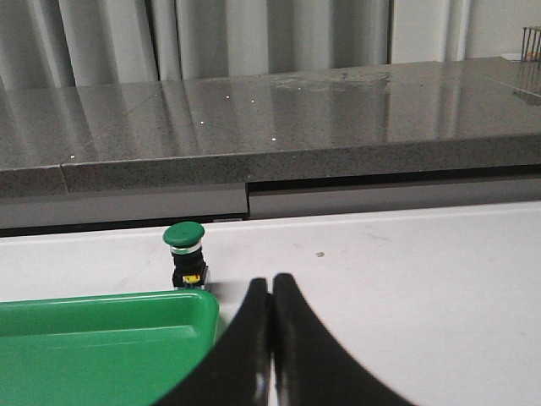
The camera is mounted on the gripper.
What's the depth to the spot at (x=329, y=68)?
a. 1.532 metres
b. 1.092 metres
b.
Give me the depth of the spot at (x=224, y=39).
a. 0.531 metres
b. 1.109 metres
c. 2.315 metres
b.
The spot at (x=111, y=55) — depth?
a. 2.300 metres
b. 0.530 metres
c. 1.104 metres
c.
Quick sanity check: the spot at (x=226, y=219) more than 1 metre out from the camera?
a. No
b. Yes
a.
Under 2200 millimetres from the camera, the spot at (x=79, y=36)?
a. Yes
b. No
a.
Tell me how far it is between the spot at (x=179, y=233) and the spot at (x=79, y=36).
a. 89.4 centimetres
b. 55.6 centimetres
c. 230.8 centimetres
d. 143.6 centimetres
a.
